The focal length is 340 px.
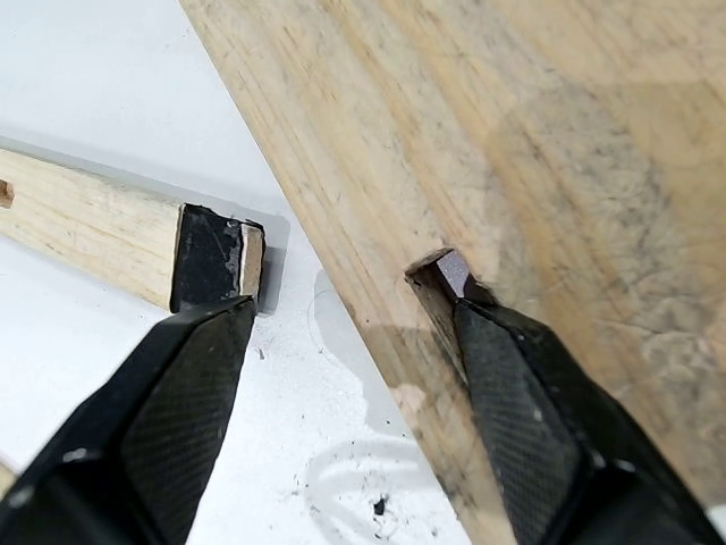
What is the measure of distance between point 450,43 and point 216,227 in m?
0.09

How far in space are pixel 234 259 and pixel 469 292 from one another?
0.08 m

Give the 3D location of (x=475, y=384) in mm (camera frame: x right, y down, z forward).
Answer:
(26, 22, 82)

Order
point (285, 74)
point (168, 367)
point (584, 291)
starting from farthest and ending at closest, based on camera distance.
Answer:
point (285, 74) → point (584, 291) → point (168, 367)

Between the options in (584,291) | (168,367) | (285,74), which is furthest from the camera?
(285,74)

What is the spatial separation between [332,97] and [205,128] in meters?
0.05

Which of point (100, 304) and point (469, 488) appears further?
point (100, 304)

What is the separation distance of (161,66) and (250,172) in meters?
0.06

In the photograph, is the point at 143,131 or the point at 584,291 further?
the point at 143,131

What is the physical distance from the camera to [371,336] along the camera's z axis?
0.09 meters

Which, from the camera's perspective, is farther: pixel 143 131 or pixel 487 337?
pixel 143 131

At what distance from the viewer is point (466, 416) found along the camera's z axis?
0.292 ft

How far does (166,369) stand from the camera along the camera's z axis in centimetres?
6.1

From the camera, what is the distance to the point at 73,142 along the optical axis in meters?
0.14

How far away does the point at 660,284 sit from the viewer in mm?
79

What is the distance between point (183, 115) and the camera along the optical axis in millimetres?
129

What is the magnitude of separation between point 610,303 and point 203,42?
15.2cm

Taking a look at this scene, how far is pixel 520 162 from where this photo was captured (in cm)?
8.8

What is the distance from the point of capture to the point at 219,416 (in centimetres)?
8.0

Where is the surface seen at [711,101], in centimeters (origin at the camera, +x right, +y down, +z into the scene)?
(8.3, -4.5, 8.0)

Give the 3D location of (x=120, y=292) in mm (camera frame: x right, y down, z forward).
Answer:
(-97, 0, 137)

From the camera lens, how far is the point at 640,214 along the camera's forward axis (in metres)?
0.08

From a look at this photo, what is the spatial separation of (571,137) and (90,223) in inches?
6.34
